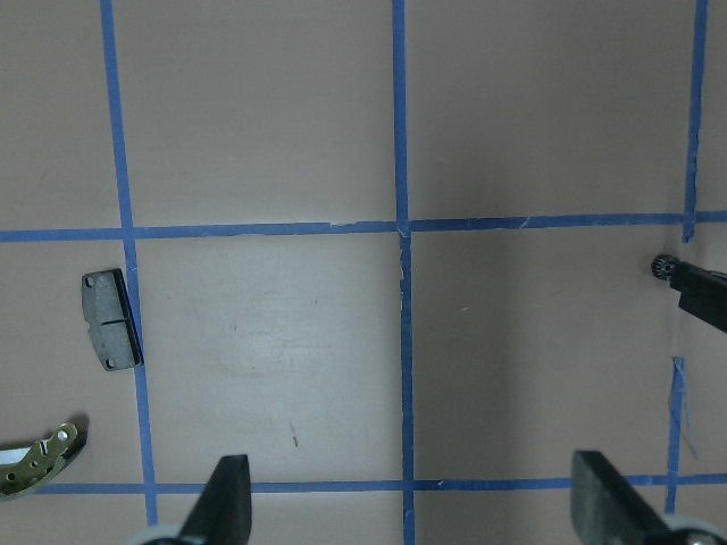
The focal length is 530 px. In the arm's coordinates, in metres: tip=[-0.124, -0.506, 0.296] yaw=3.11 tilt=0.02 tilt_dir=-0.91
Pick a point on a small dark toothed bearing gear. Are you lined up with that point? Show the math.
Small dark toothed bearing gear: at (662, 266)
Where the gripper would land: (388, 306)
Offset right in the picture ≈ 0.233 m
Offset up in the picture ≈ 0.031 m
Picture right, in the arm's axes = (cos(yaw), sin(yaw)) = (cos(3.11), sin(3.11)) = (-1.000, 0.032)
Picture up, in the arm's axes = (-sin(yaw), cos(yaw)) = (-0.032, -1.000)
Move = offset right × picture right + offset up × picture up = 0.233 × (-1.000, 0.032) + 0.031 × (-0.032, -1.000) = (-0.234, -0.024) m
New position = tip + move = (-0.124, -0.506) + (-0.234, -0.024) = (-0.358, -0.530) m
Length of the move = √((-0.234)² + (-0.024)²) = 0.235 m
Lined up (within 0.02 m)? 0.235 ≥ 0.02, so no
